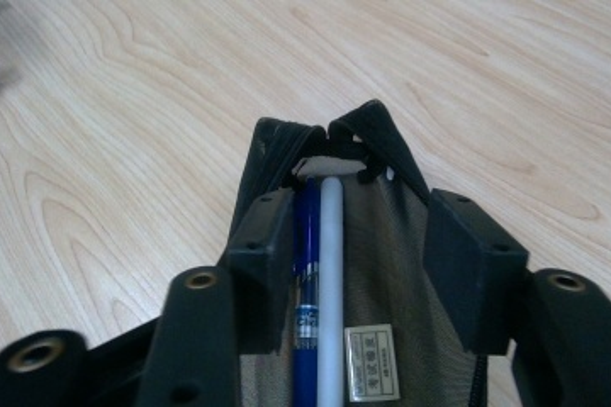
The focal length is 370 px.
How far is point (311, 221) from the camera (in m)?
0.202
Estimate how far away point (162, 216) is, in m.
0.222
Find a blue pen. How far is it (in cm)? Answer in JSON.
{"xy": [308, 195], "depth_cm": 21.0}
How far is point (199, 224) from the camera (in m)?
0.218
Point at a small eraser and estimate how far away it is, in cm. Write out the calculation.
Position in the image: (372, 377)
Opposite edges: (346, 366), (394, 361)
Size in pixels = √((394 − 346)² + (366 − 361)²) = 48 px
Actual size ≈ 2.2 cm
Depth = focal length × actual size ÷ size in pixels = 370 × 2.2 ÷ 48 = 17.0 cm
